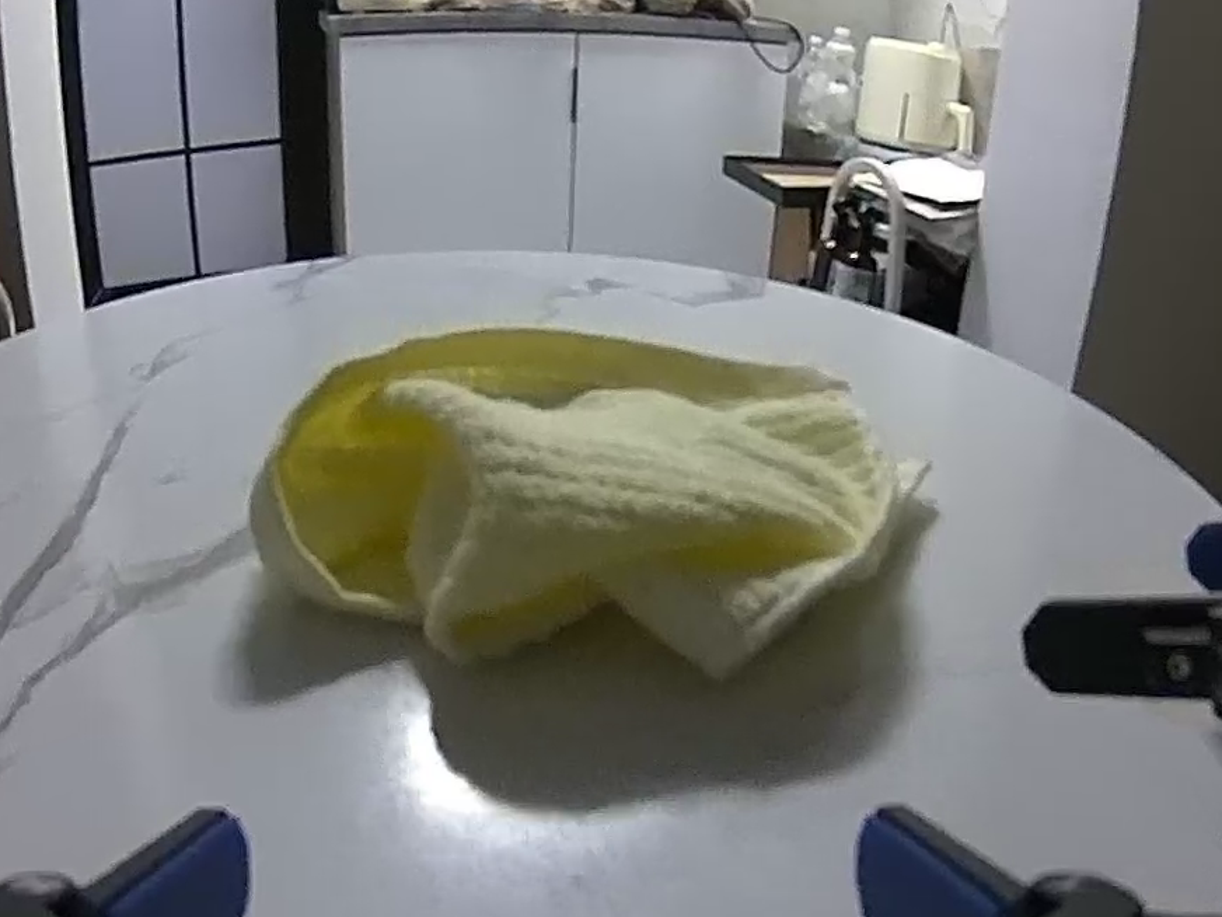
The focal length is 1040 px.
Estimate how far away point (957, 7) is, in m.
2.181
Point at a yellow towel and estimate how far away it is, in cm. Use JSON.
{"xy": [489, 483], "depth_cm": 23.3}
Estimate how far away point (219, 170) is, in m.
2.403
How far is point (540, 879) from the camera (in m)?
0.197
